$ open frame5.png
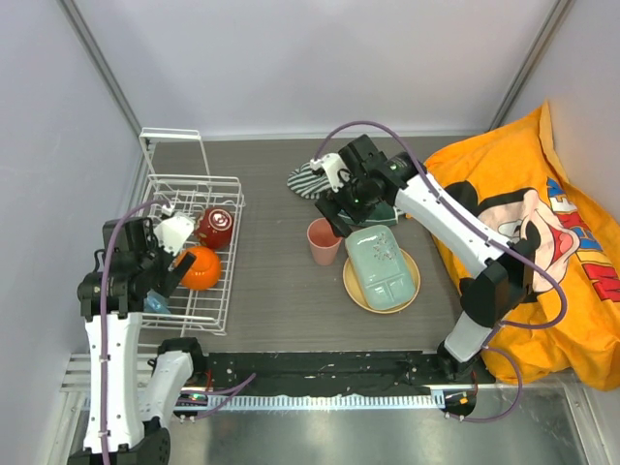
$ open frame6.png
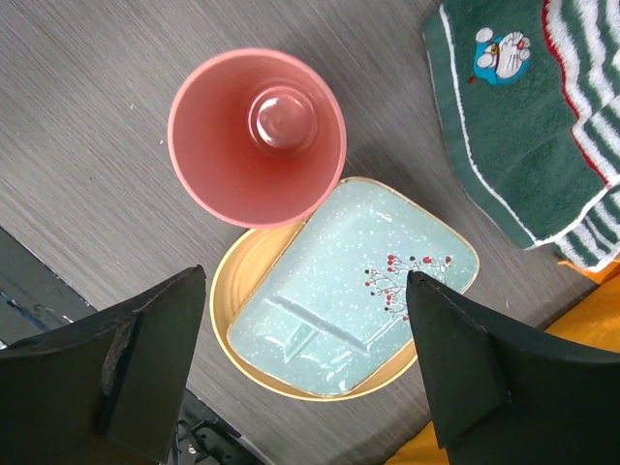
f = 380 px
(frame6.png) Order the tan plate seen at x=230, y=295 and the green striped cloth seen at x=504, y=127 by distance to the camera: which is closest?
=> When the tan plate seen at x=230, y=295 and the green striped cloth seen at x=504, y=127 are compared by distance to the camera, the closer is the green striped cloth.
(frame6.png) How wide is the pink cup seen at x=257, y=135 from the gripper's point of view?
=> The pink cup seen at x=257, y=135 is roughly 3.3 inches across.
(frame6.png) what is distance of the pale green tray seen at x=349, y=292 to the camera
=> The pale green tray seen at x=349, y=292 sits 12.8 inches from the camera.
